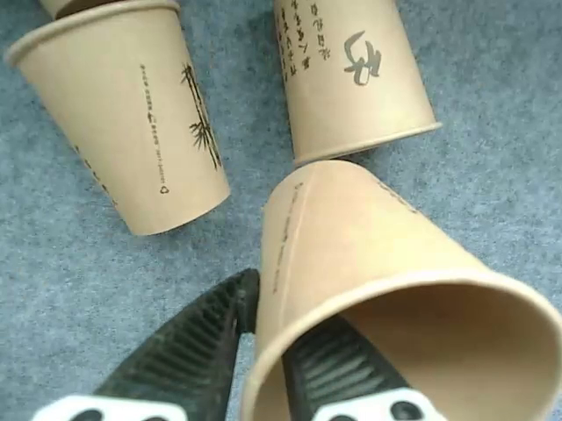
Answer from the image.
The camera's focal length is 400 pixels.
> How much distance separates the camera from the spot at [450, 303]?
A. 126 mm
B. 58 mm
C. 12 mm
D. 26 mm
A
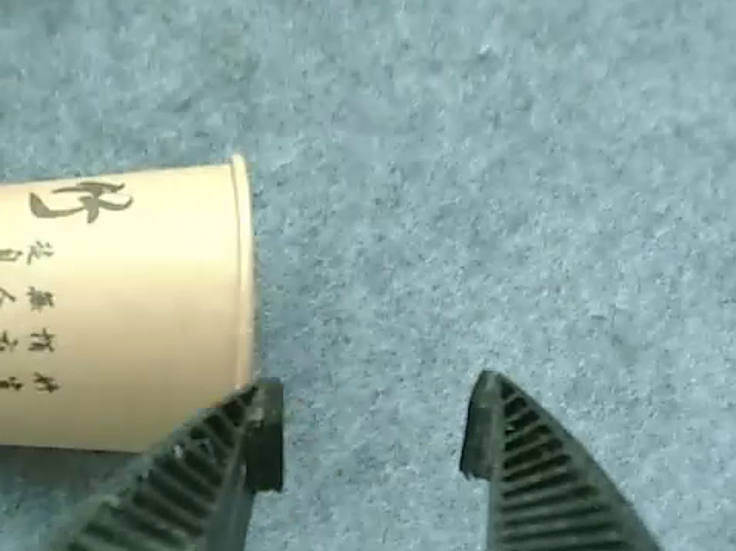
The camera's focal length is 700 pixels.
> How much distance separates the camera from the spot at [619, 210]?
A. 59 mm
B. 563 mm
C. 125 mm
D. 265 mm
D
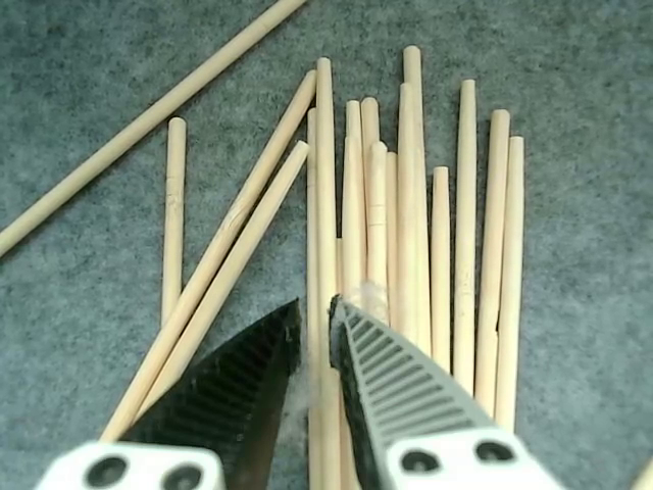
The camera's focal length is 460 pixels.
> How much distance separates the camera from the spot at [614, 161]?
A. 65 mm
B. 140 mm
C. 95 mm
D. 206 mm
B
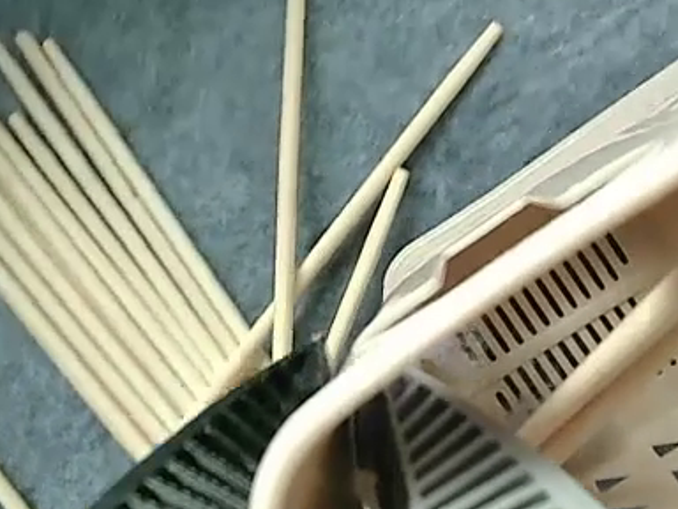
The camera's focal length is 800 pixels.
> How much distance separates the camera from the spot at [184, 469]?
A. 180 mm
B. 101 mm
B
